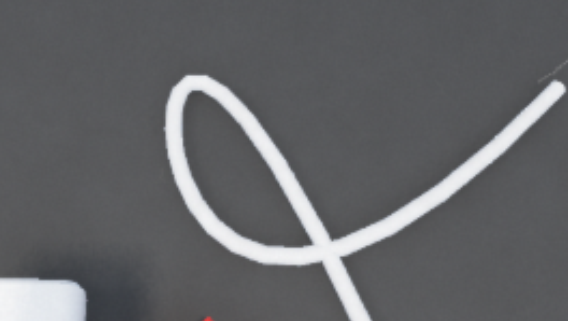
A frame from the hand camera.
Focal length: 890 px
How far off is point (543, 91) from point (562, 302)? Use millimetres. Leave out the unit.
83
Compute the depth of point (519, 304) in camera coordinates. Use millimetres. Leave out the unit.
318
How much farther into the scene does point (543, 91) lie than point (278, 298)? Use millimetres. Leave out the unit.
46
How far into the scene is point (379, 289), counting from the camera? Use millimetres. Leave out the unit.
314
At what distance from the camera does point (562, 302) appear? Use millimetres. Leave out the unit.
320
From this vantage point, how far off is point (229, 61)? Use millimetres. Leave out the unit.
346
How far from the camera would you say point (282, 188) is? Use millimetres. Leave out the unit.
322
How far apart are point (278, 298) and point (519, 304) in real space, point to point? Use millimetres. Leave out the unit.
84
